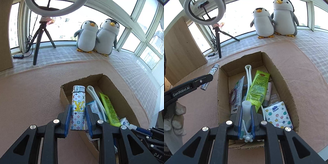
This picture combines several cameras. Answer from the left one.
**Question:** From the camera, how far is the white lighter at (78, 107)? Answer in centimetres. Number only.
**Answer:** 11.6

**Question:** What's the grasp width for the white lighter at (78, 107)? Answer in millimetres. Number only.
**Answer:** 21

